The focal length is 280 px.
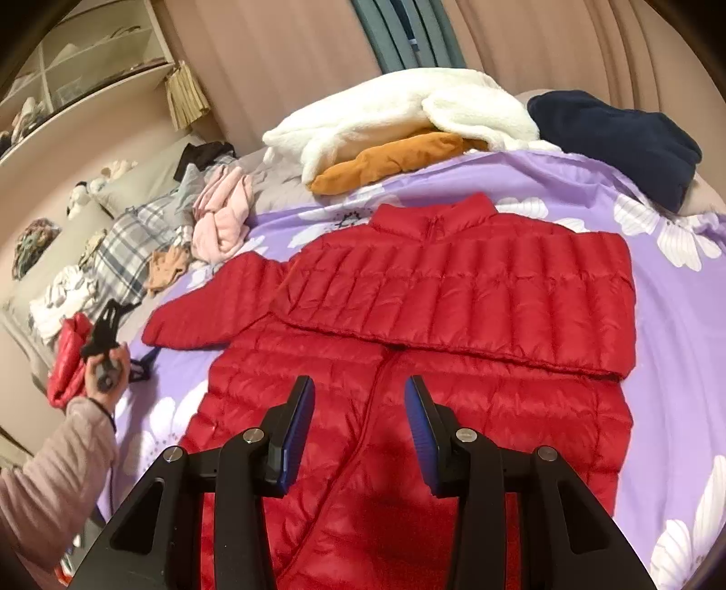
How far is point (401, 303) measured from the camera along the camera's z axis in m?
0.271

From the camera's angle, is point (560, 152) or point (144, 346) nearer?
point (560, 152)

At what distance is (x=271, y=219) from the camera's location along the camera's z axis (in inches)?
24.26

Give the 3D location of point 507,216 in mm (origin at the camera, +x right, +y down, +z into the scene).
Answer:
(191, -125, 316)

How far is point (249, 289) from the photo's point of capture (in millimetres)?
371

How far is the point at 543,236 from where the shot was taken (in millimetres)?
259

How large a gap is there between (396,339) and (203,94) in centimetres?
163.4

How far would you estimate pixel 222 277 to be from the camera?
16.24 inches

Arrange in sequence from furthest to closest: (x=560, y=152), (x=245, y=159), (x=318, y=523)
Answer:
(x=245, y=159)
(x=560, y=152)
(x=318, y=523)

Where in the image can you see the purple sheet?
(671, 317)

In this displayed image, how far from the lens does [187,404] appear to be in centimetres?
31.5

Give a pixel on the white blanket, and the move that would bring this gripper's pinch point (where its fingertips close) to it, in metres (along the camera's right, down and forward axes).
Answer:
[390,109], offset (0.050, -0.387, 0.263)

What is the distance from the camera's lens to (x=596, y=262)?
193mm

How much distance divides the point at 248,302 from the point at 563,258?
37.5 cm

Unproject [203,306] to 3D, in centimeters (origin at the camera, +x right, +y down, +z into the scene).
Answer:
(-25.4, -1.1, 40.5)

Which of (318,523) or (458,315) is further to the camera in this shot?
(458,315)

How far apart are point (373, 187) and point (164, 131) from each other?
5.009 feet

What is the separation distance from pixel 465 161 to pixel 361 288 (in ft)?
0.862

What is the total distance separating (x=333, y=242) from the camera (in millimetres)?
398

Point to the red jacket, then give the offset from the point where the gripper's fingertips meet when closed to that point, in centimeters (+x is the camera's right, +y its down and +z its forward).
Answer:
(453,327), offset (7.5, -2.5, 9.5)
